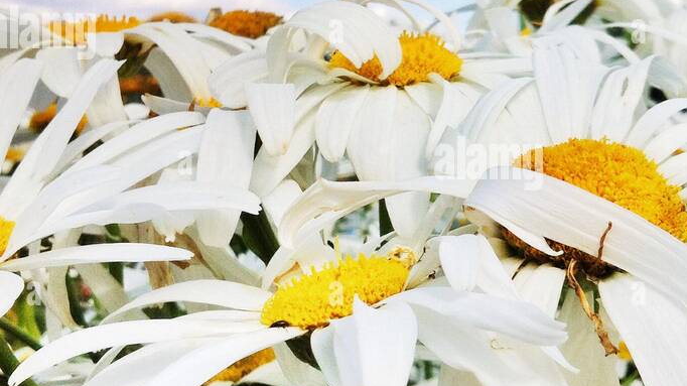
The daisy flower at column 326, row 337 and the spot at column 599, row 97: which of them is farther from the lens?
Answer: spot at column 599, row 97
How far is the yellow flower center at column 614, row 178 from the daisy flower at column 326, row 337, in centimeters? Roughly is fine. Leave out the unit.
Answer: 6
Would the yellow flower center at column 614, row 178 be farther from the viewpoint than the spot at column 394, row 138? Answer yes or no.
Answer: no
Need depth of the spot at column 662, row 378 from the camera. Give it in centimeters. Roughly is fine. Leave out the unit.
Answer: 27
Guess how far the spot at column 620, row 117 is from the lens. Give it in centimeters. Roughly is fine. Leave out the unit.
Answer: 34
